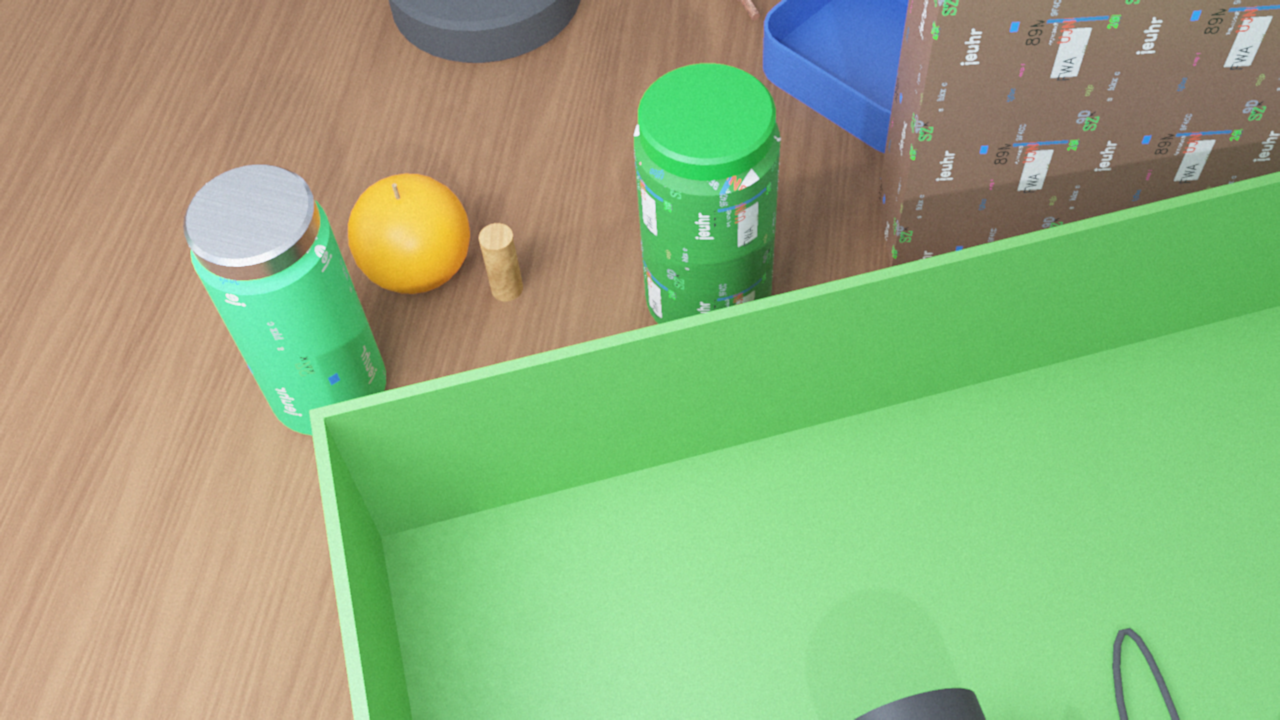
- shallower of the jar located at (706, 190) and the cylinder located at (501, 262): the jar
- the cylinder located at (501, 262) ↔ the jar located at (706, 190) distance: 15.0 centimetres
- the surface at (904, 151) distance from lens: 68.0 centimetres
- est. distance the surface at (206, 561) to the surface at (904, 151): 41.1 centimetres
- the surface at (970, 632) depth estimate: 61.8 centimetres
- distance camera to the surface at (1189, 433): 67.0 centimetres
- the surface at (714, 142) distance from lens: 59.9 centimetres
